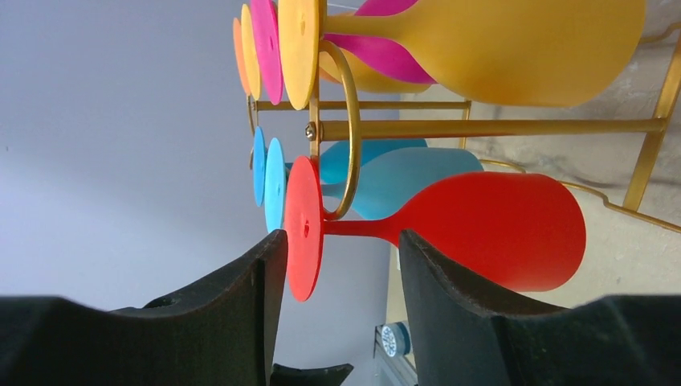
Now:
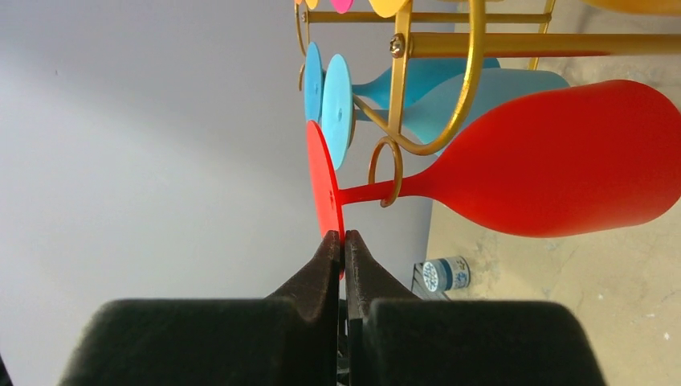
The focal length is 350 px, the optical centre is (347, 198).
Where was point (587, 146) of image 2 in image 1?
[477, 253]
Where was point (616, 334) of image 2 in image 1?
out of view
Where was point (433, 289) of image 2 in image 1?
[392, 354]
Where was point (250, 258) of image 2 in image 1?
hidden
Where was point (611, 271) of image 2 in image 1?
hidden
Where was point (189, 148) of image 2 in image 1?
[144, 220]
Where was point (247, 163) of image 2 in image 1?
[204, 233]
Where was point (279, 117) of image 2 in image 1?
[237, 188]
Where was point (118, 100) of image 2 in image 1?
[72, 174]
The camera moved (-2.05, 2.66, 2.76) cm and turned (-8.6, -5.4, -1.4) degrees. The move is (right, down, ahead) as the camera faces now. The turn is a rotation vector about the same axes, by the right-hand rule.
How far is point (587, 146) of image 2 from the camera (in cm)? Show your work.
Same point in image 1: (477, 253)
Lens distortion: small
With the camera's turn undone = (477, 253) rotated by (8.6, 5.4, 1.4) degrees = (513, 205)
Shift in x = 513 - 587 = -74 px
Pixels from centre = 513 - 347 = 166 px
Depth = (focal length · move right - pixels from centre · move ahead) / shift = (350 · (-2.05) - 166 · 2.76) / (-74) = (-717.5 - 458.16) / (-74) = -1175.66 / (-74) = 15.9 cm
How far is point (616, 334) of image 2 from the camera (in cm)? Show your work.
Same point in image 1: out of view, so can't triangulate
Depth by eye ≈ 40.3 cm
